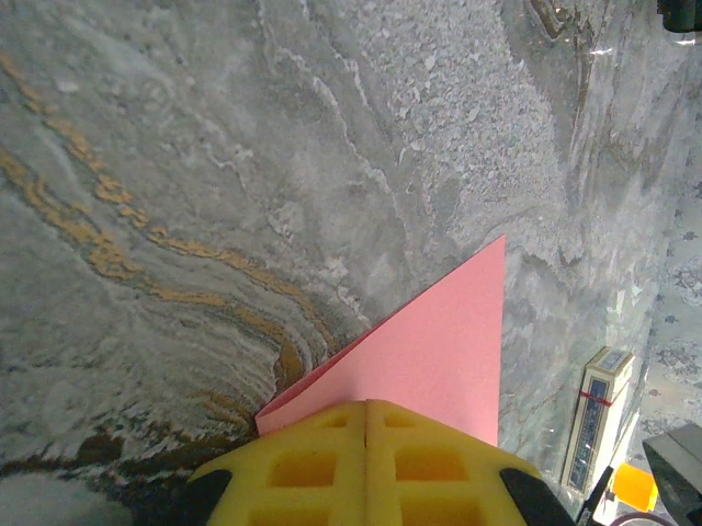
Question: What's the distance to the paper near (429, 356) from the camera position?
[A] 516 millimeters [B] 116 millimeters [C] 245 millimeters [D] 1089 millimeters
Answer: B

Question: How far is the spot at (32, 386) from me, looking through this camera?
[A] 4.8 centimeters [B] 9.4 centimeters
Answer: A

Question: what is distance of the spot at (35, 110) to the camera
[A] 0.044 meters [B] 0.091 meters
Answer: A

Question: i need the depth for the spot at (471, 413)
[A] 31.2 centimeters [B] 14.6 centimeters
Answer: B

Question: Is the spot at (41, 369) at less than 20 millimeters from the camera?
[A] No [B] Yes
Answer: A

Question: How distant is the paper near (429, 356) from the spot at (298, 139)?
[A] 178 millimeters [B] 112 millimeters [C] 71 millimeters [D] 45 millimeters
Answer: C

